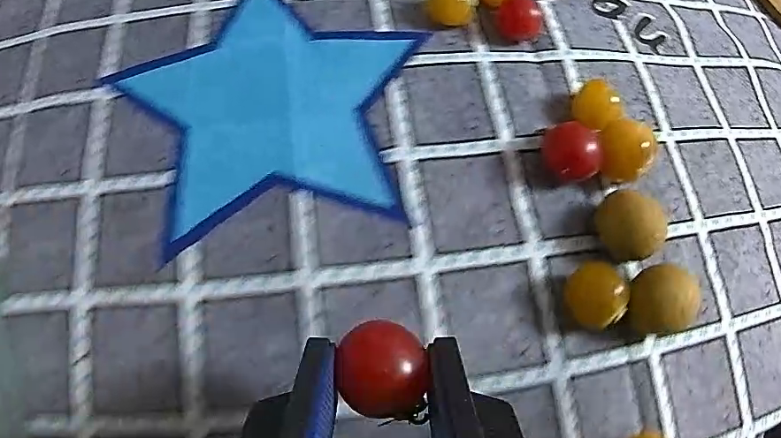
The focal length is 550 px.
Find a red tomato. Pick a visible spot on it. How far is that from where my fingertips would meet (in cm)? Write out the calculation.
Where the fingertips would meet: at (381, 355), depth: about 13.1 cm
Red tomato: at (379, 366), depth: about 11.3 cm
Ahead = object depth - fingertip depth = 11.3 - 13.1 = -1.8 cm
Right of the fingertips: about 0.0 cm
Down from the fingertips: about -0.2 cm
Distance = sqrt(ahead^2 + right^2 + down^2) = sqrt((-1.8)^2 + 0.0^2 + (-0.2)^2) = 1.8 cm
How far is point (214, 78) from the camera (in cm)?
20.6
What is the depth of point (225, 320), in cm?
16.8
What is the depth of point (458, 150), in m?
0.201
